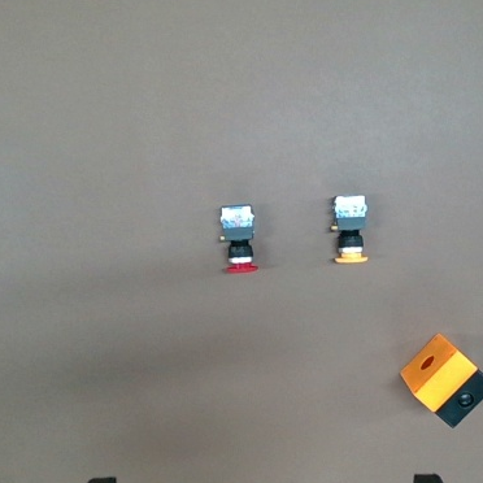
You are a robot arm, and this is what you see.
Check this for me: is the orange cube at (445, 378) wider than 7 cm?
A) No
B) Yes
B

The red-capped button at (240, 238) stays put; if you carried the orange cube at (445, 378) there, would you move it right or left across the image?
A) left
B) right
A

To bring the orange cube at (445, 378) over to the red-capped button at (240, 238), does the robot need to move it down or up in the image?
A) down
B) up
B

